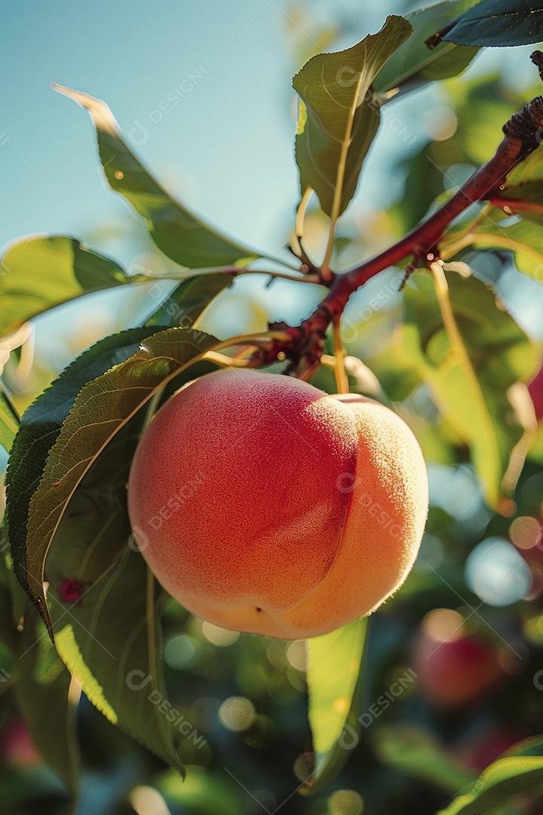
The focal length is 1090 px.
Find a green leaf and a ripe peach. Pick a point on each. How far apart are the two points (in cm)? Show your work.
Green leaf: pixel (99, 431), depth ≈ 28.6 cm
Ripe peach: pixel (277, 502), depth ≈ 28.6 cm
Gap in the image plane ≈ 5.1 cm
Depth gap = 28.6 - 28.6 = 0.0 cm
Total distance = sqrt(gap in the image plane^2 + depth gap^2) = sqrt(5.1^2 + 0.0^2) = 5.1 cm
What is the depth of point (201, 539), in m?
0.289
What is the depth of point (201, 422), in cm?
29.4
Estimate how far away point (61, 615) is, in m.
0.330
